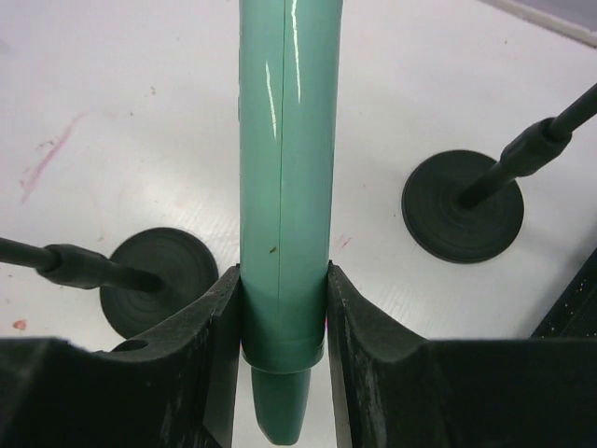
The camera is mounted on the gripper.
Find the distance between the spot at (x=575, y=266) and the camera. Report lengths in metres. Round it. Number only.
0.33
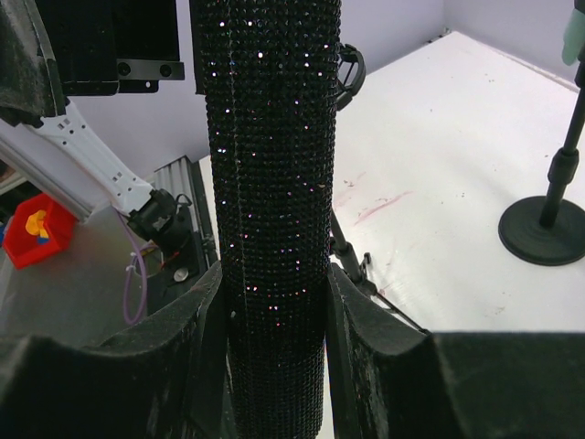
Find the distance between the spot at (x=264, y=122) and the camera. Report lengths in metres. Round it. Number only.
0.09
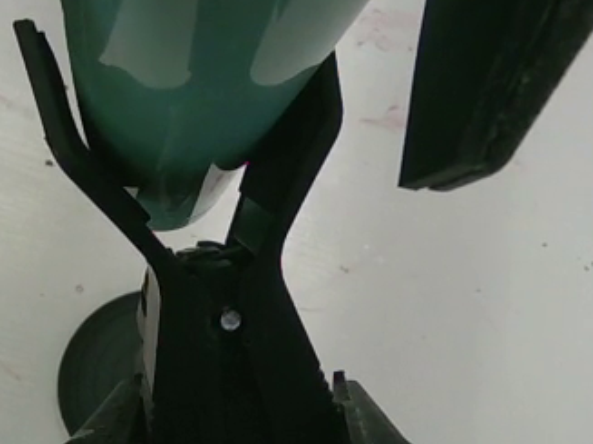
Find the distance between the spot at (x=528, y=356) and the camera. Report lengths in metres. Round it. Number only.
0.46
